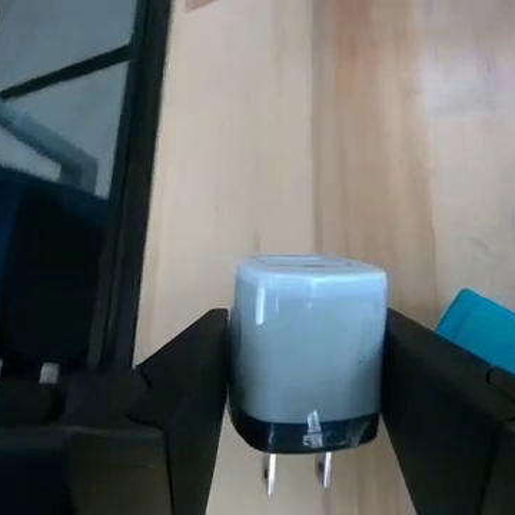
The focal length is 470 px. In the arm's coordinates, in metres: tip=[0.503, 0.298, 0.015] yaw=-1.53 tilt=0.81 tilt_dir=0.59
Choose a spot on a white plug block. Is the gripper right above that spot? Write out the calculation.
White plug block: pixel (309, 329)
Spot straight below the gripper: (310, 333)
Offset right in the picture ≈ 0.011 m
Offset up in the picture ≈ -0.003 m
Picture right, in the arm's axes = (cos(yaw), sin(yaw)) = (cos(-1.53), sin(-1.53)) = (0.041, -0.999)
Picture up, in the arm's axes = (-sin(yaw), cos(yaw)) = (0.999, 0.041)
Move = offset right * picture right + offset up * picture up = 0.011 * (0.041, -0.999) + (-0.003) * (0.999, 0.041) = (-0.003, -0.011) m
Target = tip + move = (0.503, 0.298) + (-0.003, -0.011) = (0.500, 0.287) m
Length of the move = sqrt((-0.003)^2 + (-0.011)^2) = 0.011 m
Lined up (within 0.02 m)? 0.011 < 0.02, so yes
